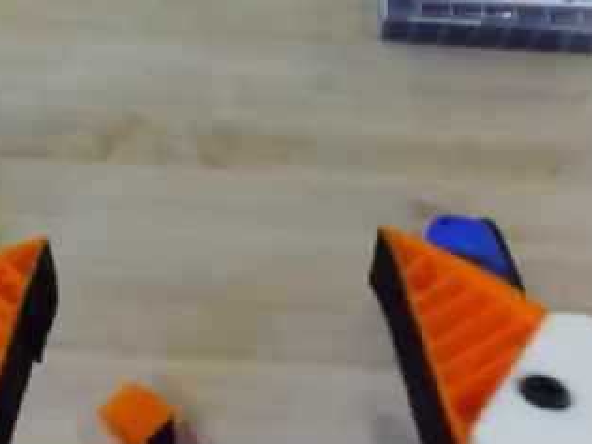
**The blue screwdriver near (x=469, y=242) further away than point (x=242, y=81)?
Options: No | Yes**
No

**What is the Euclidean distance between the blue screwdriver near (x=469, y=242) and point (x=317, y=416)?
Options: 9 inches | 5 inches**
5 inches

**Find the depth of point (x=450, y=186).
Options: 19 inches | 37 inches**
19 inches

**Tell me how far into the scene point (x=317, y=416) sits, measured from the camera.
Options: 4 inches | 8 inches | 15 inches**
15 inches

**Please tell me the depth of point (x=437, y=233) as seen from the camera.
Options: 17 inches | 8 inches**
17 inches

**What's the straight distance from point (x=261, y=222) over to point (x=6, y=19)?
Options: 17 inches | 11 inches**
11 inches

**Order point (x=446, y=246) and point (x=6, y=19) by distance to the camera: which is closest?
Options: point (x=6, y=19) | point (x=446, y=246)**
point (x=446, y=246)

